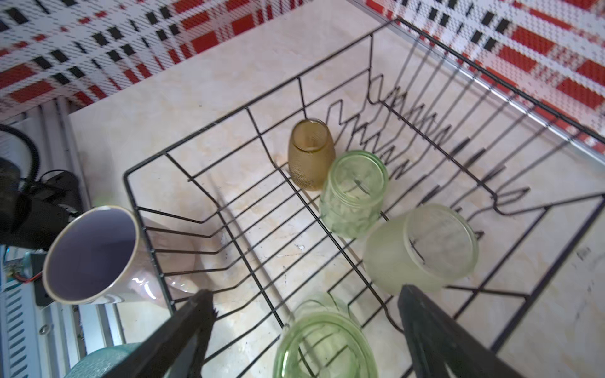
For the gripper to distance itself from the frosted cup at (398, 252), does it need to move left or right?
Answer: Left
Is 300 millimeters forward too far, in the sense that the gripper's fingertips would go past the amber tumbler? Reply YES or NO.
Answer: YES
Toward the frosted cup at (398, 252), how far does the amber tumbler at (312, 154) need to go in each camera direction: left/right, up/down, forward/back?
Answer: Right: 72 millimeters / down: 90 millimeters / back: 71 millimeters
